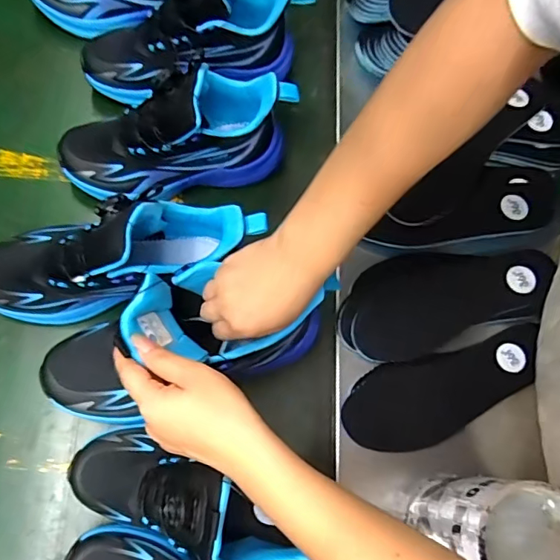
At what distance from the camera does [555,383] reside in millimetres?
419

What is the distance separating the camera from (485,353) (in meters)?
0.483

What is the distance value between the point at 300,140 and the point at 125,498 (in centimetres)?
42.5

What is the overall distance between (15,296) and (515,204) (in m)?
0.498

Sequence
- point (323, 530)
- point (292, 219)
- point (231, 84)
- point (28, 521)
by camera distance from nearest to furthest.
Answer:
point (323, 530) < point (292, 219) < point (28, 521) < point (231, 84)

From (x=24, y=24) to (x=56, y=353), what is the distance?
0.424m

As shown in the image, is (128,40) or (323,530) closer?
(323,530)

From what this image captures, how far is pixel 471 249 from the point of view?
20.31 inches

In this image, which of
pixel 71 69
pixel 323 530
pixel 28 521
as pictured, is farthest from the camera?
pixel 71 69

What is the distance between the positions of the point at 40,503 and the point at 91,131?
1.184 feet

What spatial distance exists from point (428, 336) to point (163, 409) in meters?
0.290

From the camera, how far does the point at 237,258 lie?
1.201 feet

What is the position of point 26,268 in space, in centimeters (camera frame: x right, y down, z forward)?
(-22.8, -1.0, 41.7)

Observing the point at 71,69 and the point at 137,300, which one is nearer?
the point at 137,300

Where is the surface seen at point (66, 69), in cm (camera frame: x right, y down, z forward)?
(-25.8, -25.1, 58.3)

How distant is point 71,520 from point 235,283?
0.267 metres

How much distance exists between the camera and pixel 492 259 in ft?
1.682

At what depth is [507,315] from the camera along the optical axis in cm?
49.5

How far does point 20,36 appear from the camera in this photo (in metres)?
0.570

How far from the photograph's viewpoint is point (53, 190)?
51.6 cm

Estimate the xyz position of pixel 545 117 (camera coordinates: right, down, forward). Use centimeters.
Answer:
(27.9, -17.0, 56.7)

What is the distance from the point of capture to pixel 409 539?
27.6 cm

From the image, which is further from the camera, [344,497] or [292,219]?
[292,219]
